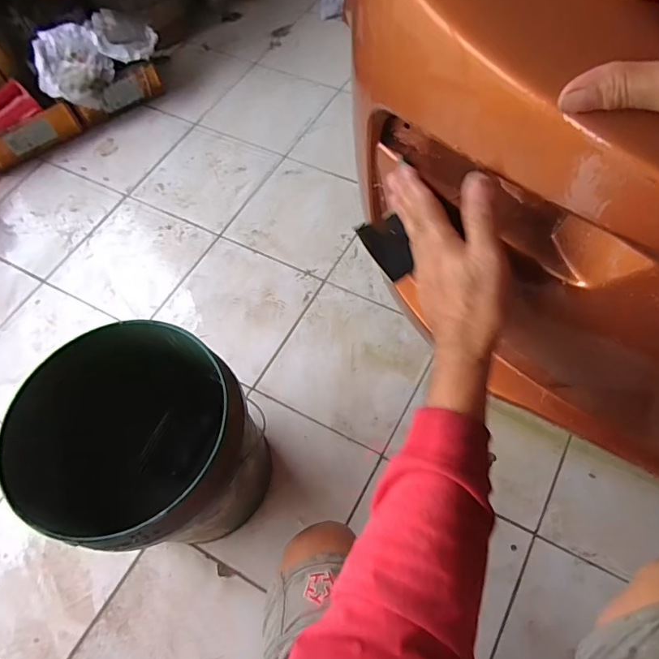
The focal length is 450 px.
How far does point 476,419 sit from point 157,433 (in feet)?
1.69

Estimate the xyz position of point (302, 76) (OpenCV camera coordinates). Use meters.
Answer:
(-0.074, -0.764, 1.465)

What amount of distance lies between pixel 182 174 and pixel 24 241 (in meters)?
0.43

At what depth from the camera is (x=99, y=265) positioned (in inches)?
45.86

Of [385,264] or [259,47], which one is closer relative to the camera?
[385,264]

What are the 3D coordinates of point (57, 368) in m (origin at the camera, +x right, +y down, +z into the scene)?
(-0.358, 0.054, 0.633)

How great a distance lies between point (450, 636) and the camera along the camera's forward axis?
0.910 ft

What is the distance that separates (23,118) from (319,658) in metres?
1.53

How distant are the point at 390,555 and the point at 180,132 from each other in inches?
53.53

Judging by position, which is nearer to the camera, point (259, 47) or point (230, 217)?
point (230, 217)

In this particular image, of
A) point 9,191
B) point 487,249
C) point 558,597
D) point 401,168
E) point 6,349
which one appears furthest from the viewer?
point 9,191

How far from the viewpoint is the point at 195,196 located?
1.23 metres

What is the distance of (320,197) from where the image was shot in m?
1.19

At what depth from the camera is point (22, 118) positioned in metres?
1.33

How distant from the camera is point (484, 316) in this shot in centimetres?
33.2

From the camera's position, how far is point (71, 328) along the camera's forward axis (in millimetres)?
1080

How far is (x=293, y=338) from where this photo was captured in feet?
3.29

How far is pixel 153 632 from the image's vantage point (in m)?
0.75

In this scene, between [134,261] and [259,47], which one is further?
[259,47]

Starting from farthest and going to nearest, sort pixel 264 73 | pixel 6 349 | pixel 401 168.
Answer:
pixel 264 73 → pixel 6 349 → pixel 401 168

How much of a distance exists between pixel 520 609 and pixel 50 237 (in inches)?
52.92

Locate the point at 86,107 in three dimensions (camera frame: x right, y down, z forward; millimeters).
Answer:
(-655, -598, 1351)

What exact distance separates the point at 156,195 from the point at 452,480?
116.9 centimetres
